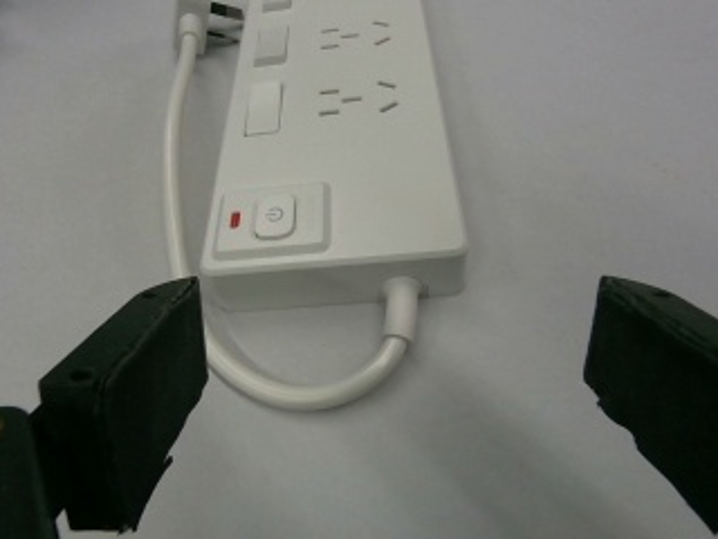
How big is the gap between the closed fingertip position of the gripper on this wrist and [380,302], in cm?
5.8

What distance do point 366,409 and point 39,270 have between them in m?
0.146

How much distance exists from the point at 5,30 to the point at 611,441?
0.399 meters

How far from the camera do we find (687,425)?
0.074m

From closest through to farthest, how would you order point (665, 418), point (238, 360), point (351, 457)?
point (665, 418) < point (351, 457) < point (238, 360)

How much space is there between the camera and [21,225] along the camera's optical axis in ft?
0.686

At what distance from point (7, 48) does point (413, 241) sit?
30.2cm

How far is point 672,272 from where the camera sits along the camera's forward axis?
165 mm

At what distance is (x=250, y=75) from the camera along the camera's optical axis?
0.691 ft

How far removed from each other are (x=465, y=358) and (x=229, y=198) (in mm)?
96

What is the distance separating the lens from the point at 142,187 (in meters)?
0.214

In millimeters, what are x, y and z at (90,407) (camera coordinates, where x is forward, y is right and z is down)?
(61, -34, 17)

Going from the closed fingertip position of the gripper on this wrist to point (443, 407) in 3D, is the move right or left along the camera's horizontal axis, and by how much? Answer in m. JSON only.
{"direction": "right", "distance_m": 0.018}

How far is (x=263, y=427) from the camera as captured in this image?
0.150 m

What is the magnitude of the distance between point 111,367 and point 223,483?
9.2cm

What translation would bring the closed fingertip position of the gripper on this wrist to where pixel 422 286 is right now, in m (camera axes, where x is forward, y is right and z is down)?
(0.051, 0.014, -0.001)

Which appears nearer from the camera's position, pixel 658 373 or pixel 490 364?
pixel 658 373

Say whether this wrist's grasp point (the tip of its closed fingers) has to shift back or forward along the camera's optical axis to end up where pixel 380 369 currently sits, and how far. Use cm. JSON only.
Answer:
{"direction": "forward", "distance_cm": 3.4}

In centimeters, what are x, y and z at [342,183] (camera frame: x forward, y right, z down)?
(17.0, -0.6, -3.0)

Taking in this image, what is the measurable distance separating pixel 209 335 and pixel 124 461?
9.9cm

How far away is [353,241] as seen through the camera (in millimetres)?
156

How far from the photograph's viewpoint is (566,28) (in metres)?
0.247

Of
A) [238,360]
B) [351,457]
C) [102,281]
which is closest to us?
[351,457]

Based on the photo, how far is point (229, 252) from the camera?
6.14 inches

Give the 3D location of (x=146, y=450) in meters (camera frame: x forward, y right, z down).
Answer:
(0.071, -0.031, 0.027)

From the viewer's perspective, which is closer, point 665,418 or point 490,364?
point 665,418

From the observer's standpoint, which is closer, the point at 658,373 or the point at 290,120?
the point at 658,373
